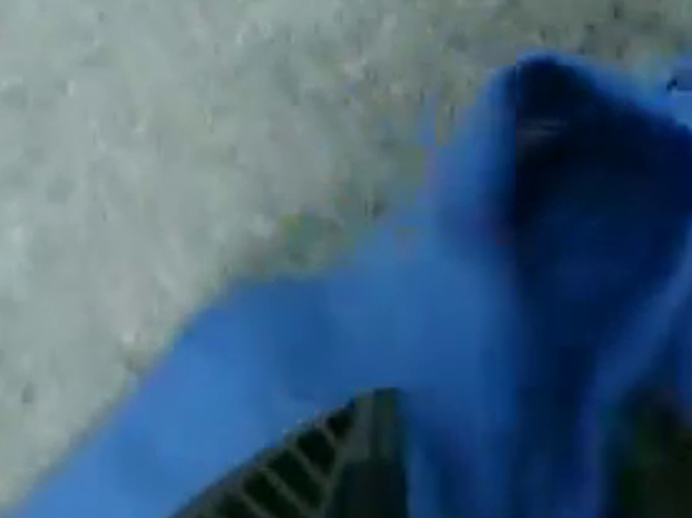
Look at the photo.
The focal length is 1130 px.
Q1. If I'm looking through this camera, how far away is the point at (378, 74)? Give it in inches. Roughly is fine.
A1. The camera is 13 in from the point at (378, 74).

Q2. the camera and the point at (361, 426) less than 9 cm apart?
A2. No

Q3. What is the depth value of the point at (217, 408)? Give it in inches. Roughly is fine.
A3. I'd estimate 11 in.

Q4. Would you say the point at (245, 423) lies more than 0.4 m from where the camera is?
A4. No

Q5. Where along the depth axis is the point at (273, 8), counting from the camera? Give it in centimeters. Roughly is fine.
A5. Maybe 33 cm.

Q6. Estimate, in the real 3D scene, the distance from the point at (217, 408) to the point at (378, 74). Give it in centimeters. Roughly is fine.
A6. It comes to 11 cm.

